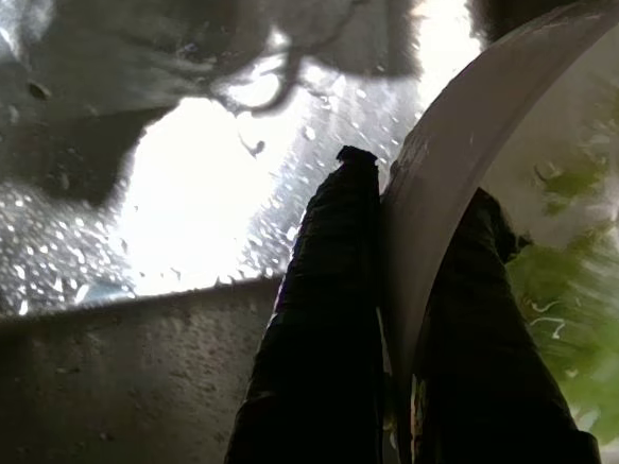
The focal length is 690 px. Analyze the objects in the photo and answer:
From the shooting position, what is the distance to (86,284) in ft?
1.322

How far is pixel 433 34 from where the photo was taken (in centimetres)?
38.2

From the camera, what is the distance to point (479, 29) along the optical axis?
1.246 ft

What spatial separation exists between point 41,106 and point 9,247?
8.3 cm

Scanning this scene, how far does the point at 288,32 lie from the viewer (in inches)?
14.59

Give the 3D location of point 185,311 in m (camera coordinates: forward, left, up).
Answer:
(0.412, 0.073, -0.047)

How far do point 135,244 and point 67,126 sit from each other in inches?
2.99

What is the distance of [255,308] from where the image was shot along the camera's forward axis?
0.417 metres

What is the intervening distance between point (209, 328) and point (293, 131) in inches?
5.02

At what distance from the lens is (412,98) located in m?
0.395

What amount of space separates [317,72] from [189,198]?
10.1 centimetres

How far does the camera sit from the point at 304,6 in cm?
36.8

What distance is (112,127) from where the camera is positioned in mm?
372

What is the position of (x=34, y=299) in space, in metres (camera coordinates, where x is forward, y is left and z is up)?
(0.399, 0.157, -0.039)

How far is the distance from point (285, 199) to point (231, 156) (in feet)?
0.130

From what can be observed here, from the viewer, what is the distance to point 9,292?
0.395 metres

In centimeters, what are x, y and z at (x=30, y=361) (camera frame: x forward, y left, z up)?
(40.4, 16.1, -7.5)

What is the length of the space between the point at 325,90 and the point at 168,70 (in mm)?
85
